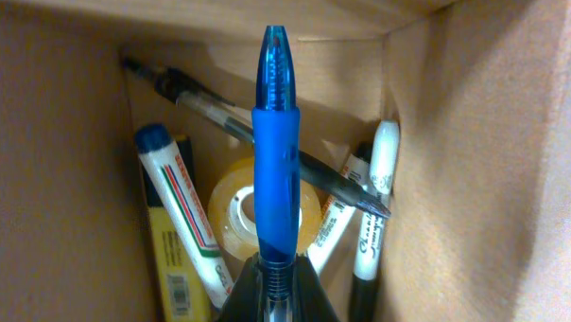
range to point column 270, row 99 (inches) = 2.8
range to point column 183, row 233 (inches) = 5.6
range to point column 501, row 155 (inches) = 3.3
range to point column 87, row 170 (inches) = 4.7
